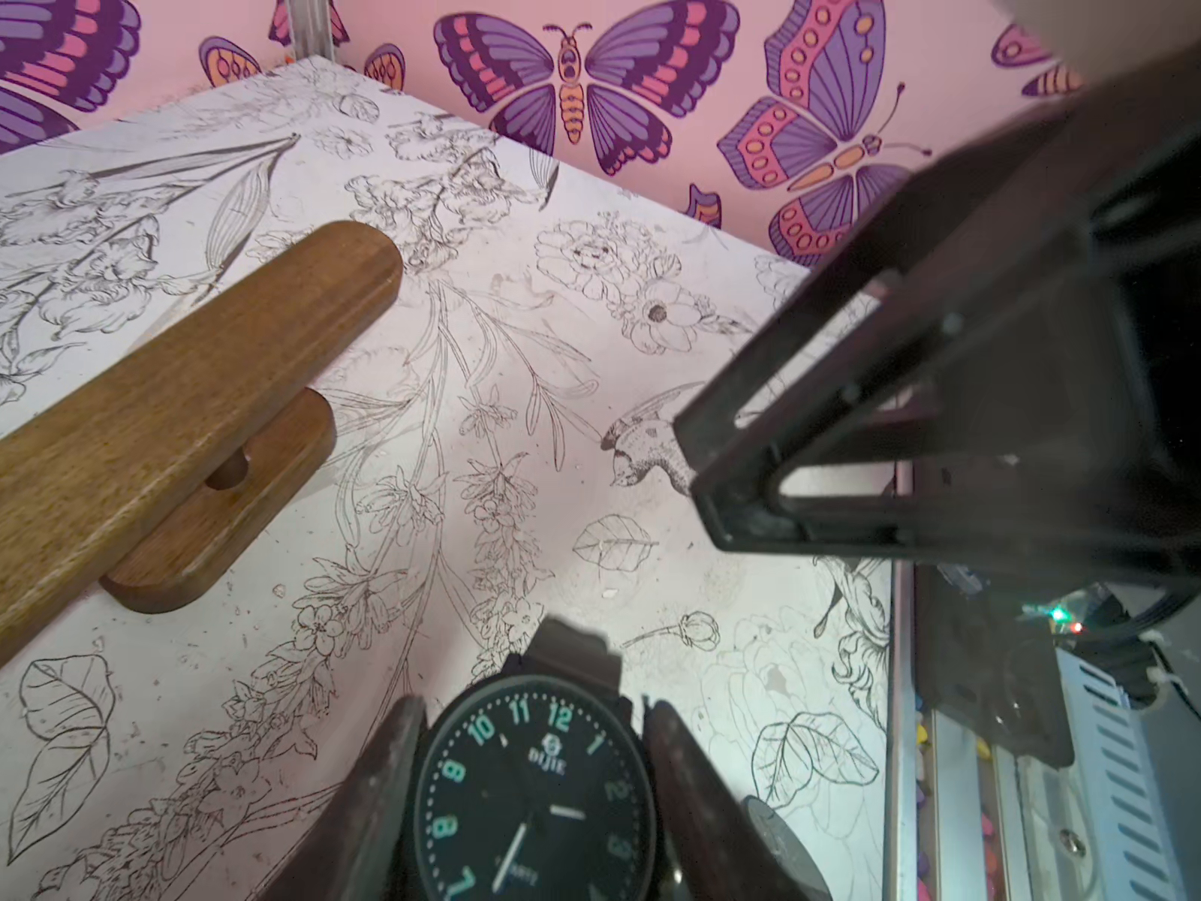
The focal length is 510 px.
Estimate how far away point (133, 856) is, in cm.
18.0
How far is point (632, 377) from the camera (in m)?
0.369
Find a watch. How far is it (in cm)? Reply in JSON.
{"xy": [535, 797], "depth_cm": 8.0}
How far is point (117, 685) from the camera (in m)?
0.209
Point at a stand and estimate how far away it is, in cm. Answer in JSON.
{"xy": [111, 452], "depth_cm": 17.9}
